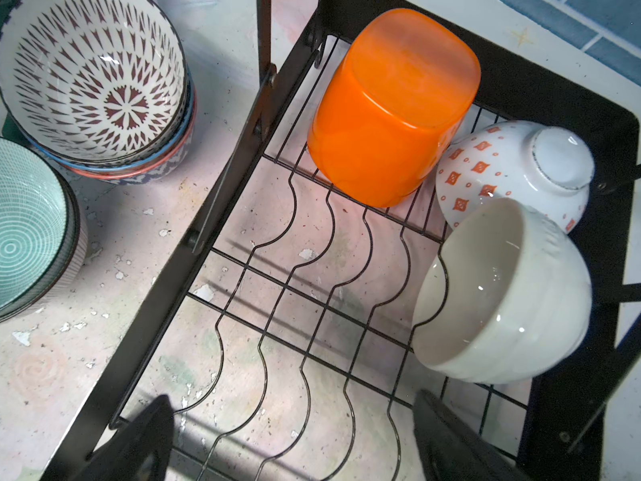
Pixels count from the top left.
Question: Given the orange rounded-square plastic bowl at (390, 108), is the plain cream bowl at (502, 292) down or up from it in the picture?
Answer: down

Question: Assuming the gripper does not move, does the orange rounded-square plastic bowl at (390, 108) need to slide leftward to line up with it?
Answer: Yep.

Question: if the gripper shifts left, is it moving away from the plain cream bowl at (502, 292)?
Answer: Yep.

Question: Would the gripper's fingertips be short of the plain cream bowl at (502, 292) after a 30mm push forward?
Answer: Yep.

